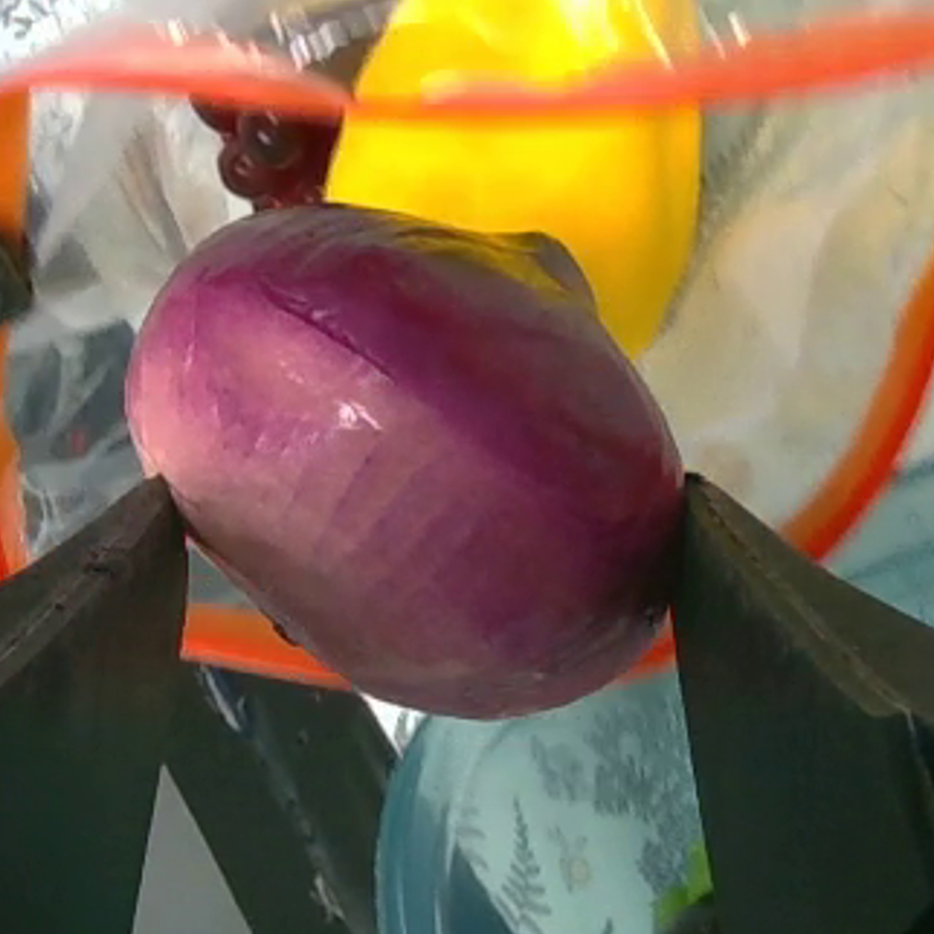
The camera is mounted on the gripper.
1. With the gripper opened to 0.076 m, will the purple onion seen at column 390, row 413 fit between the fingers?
Yes
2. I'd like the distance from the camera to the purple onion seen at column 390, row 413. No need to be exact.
12 cm
